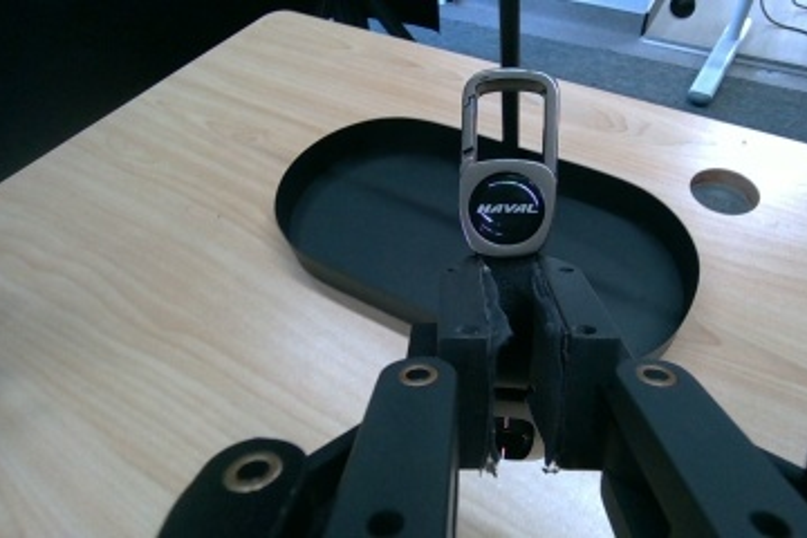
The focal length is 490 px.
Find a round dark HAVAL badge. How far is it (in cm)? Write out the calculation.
Position in the image: (507, 207)
Edge pixels: (469, 208), (543, 208)
Size in pixels = 543 - 469 = 74 px
Real size: about 1.6 cm
Distance from the camera = focal length * real size / size in pixels = 490 * 1.6 / 74 = 10.6 cm
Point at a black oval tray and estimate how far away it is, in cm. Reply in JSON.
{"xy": [366, 200], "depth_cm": 38.2}
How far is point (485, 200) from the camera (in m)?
0.108
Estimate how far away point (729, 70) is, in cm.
157.6
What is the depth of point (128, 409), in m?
0.291
